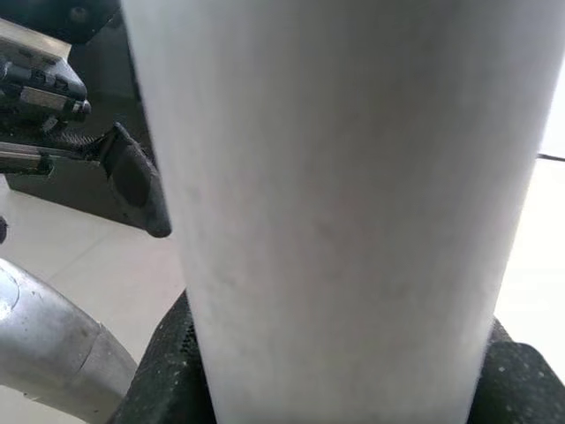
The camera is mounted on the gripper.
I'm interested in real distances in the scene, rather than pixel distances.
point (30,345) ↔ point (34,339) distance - 0.5 centimetres.
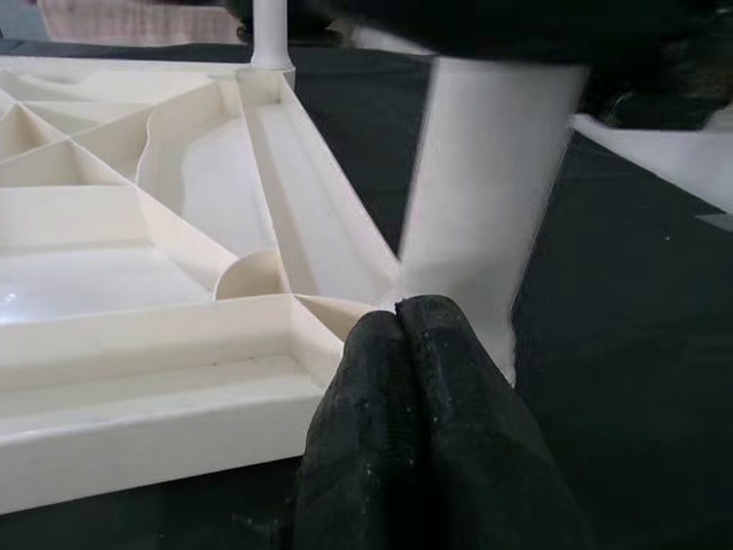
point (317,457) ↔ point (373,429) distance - 0.9 centimetres.
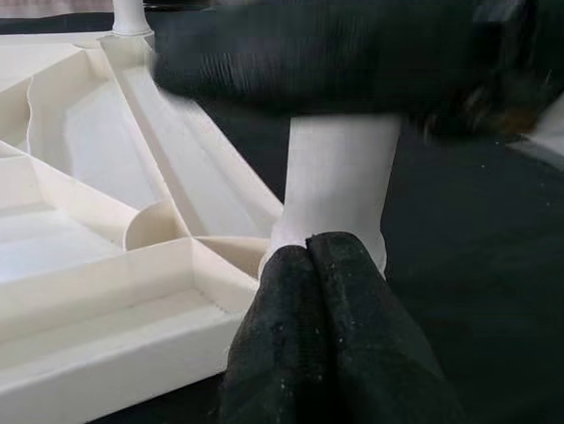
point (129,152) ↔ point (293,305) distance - 26.6 centimetres.
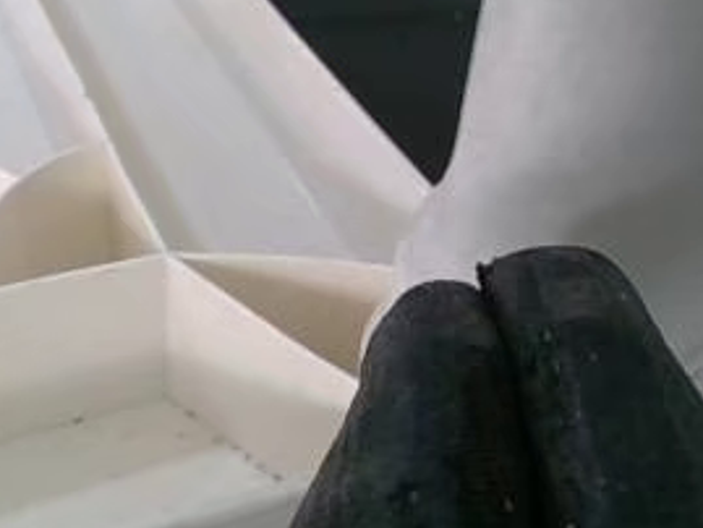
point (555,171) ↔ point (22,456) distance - 9.8 centimetres.
